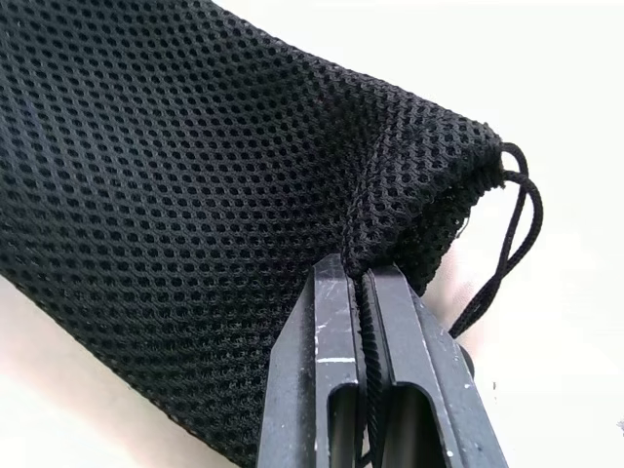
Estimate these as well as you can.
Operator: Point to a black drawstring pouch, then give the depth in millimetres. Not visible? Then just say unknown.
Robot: column 195, row 195, 103 millimetres
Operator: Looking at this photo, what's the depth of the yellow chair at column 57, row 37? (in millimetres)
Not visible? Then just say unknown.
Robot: unknown
